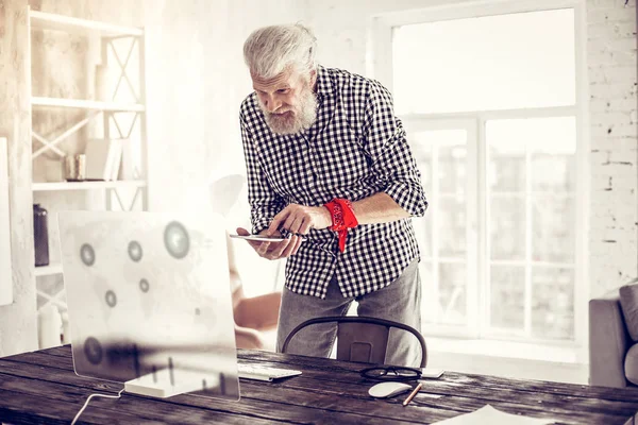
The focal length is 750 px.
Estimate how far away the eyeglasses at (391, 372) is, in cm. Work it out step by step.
Opposite edges: (359, 372), (422, 372)
Actual size across the view ≈ 14.5 cm
Apparent size = 422 - 359 = 63 px
Distance from the camera = focal length * actual size / apparent size = 750 * 14.5 / 63 = 172.6 cm
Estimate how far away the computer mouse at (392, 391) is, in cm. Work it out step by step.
Opposite edges: (367, 392), (412, 387)
Actual size across the view ≈ 9.3 cm
Apparent size = sqrt((412 - 367)^2 + (392 - 387)^2) = 45 px
Distance from the camera = focal length * actual size / apparent size = 750 * 9.3 / 45 = 155.0 cm
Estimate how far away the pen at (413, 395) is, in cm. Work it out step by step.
Opposite edges: (422, 383), (403, 406)
Actual size across the view ≈ 6.0 cm
Apparent size = sqrt((422 - 403)^2 + (406 - 383)^2) = 30 px
Distance from the camera = focal length * actual size / apparent size = 750 * 6.0 / 30 = 150.0 cm
